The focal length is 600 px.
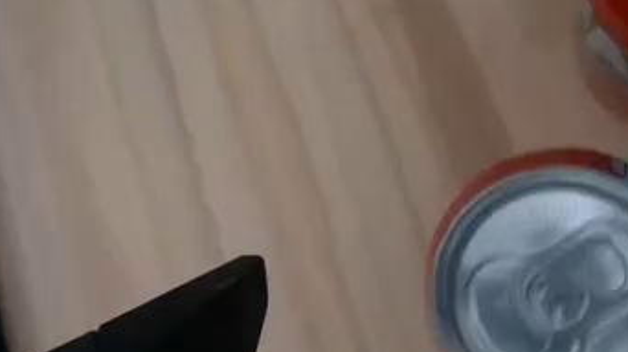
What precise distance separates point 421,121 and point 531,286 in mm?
138

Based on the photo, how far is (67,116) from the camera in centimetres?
32.6

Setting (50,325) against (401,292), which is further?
(50,325)

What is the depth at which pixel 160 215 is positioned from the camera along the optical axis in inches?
11.81

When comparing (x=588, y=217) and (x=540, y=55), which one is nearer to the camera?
(x=588, y=217)

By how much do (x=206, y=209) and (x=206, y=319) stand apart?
0.207 meters

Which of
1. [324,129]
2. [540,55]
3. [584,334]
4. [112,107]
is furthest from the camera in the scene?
[112,107]

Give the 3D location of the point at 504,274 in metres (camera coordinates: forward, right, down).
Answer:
(0.121, 0.040, 0.021)

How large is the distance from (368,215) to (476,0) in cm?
10.1

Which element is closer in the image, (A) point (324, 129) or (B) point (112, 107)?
(A) point (324, 129)

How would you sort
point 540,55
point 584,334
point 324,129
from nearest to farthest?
point 584,334 < point 540,55 < point 324,129

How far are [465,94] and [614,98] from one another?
0.059 m

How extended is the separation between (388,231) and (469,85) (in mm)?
71

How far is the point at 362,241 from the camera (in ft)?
0.844

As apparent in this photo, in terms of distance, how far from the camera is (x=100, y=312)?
12.28 inches

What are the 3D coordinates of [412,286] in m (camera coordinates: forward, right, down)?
(0.247, 0.042, 0.047)

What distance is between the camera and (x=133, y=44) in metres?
0.311

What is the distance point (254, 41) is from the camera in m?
0.283

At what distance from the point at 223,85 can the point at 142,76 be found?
45 millimetres

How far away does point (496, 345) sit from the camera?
0.391 feet

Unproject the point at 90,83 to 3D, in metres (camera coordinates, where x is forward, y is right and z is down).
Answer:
(0.320, -0.108, -0.046)

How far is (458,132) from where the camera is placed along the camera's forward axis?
241 millimetres

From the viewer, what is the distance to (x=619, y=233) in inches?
4.35
